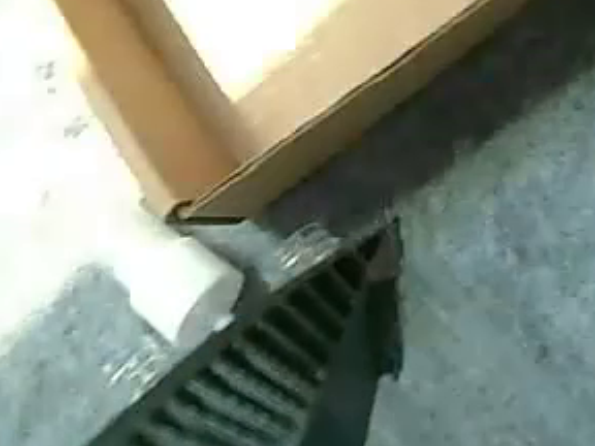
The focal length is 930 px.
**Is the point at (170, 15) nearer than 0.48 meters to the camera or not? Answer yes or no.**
Yes.

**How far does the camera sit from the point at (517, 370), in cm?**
Depth: 22.5 centimeters.

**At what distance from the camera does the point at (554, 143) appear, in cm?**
Roughly 22.2 centimeters.

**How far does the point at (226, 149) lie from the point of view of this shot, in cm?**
24.8 centimeters from the camera.

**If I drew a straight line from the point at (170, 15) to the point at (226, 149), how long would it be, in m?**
Roughly 0.041 meters in a straight line.

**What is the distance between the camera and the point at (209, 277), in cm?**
23.7 centimeters, roughly.

